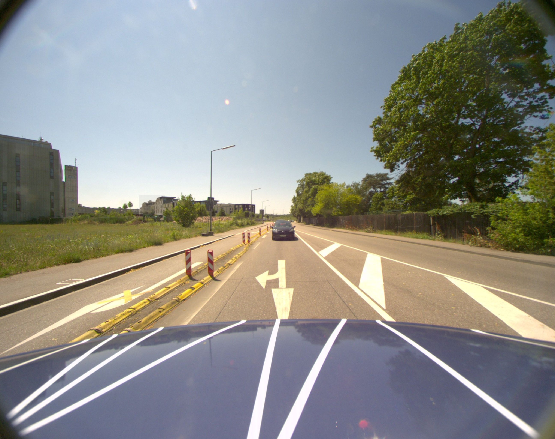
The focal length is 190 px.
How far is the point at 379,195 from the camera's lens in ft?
228

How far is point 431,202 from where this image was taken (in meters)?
62.5

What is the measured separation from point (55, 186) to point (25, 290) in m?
87.3

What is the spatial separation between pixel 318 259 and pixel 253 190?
129 feet

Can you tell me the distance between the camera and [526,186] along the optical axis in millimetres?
10898

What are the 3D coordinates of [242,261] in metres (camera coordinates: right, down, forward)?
(-1.51, 1.62, 8.05)

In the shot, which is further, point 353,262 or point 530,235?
point 530,235

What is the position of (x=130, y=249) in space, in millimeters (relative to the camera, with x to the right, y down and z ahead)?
(-6789, 1289, 8954)

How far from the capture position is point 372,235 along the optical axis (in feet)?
64.9

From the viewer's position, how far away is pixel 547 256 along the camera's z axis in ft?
26.8

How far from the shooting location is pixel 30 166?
58148mm

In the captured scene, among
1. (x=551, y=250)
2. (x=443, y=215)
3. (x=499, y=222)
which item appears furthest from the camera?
(x=443, y=215)

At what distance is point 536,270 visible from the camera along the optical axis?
22.7 ft

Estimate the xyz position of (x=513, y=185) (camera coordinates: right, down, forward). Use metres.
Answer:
(23.08, -3.58, 19.12)

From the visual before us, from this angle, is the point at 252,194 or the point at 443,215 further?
the point at 252,194

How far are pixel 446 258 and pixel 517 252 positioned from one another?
149 inches

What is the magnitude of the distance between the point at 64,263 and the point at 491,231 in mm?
18913

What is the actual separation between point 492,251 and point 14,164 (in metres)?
100.0

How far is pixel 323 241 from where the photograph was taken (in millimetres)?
14842

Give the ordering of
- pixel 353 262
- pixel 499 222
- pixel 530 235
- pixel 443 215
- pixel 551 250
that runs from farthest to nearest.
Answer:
pixel 443 215
pixel 499 222
pixel 530 235
pixel 551 250
pixel 353 262

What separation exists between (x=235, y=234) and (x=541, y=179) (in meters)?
21.7

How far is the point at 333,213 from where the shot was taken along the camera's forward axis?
3348cm

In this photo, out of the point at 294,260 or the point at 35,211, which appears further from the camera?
the point at 35,211
